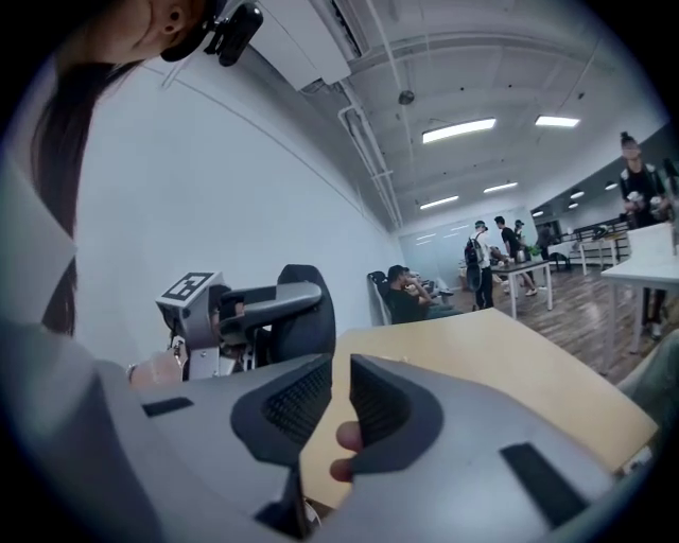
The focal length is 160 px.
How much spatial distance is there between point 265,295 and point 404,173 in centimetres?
446.5

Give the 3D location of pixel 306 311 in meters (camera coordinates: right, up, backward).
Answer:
(-0.033, -0.035, -0.146)

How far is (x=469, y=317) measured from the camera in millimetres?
729

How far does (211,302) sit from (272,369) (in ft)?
0.34

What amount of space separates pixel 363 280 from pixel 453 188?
14.977 feet

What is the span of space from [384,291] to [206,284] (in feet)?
5.89

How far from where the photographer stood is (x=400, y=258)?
4608 millimetres

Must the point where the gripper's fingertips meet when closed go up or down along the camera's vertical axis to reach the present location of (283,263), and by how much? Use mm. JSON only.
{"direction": "up", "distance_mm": 104}

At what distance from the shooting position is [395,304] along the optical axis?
5.613 feet

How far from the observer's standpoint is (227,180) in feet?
1.76

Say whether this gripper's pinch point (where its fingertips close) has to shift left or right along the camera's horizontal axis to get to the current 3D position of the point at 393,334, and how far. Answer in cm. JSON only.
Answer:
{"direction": "right", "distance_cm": 29.7}

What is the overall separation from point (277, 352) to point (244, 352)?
0.176 feet

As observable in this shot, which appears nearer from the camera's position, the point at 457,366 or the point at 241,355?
the point at 241,355

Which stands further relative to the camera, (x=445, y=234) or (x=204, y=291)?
(x=445, y=234)

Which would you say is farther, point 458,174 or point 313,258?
point 458,174

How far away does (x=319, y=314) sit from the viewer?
0.494 ft

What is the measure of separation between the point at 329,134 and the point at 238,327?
2683 mm

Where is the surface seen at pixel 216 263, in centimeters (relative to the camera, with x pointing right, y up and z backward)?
(-42.6, 3.6, -46.9)

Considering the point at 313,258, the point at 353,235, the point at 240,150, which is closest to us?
the point at 240,150

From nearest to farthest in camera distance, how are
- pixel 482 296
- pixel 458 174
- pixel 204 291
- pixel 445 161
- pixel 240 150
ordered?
1. pixel 204 291
2. pixel 240 150
3. pixel 482 296
4. pixel 445 161
5. pixel 458 174

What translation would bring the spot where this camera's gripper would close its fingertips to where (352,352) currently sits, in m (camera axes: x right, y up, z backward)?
(0.064, -0.331, -0.626)

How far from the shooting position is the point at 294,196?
94.7 centimetres

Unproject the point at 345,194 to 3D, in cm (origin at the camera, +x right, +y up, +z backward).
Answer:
(5.3, 98.7, -186.9)

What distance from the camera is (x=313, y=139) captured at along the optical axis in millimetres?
1442

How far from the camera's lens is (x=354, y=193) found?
2318 mm

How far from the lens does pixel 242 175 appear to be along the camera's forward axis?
1.997 feet

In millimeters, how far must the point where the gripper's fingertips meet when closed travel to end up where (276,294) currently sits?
70
